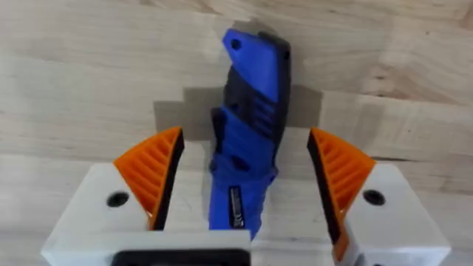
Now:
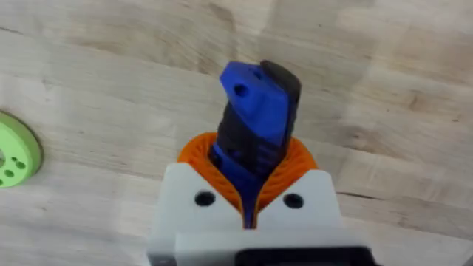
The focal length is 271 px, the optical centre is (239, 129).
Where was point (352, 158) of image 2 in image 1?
[377, 110]
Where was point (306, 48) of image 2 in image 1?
out of view
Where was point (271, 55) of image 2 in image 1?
out of view
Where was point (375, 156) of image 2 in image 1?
[409, 103]
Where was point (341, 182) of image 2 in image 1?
[363, 145]
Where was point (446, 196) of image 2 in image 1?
out of view
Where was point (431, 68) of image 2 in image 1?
out of view
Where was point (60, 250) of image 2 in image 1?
[29, 256]
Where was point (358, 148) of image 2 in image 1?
[383, 95]
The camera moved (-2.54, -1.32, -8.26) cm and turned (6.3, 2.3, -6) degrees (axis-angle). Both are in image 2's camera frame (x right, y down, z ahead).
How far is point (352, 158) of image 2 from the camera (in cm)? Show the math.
Match in image 1: (377, 110)
Lens distortion: small
Without the rotation = (377, 110) rotated by (-6.3, -2.3, 6) degrees = (363, 154)
Shift in x = 363 − 352 = 11 px
Pixels from centre = 363 − 239 = 124 px
Depth = (focal length × move right − pixels from centre × move ahead) / shift = (271 × (-2.54) − 124 × (-8.26)) / 11 = (-688.34 − (-1024.24)) / 11 = 335.9 / 11 = 30.5 cm
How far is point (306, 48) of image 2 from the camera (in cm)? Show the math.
Match in image 1: out of view, so can't triangulate
Estimated depth ≈ 26.0 cm
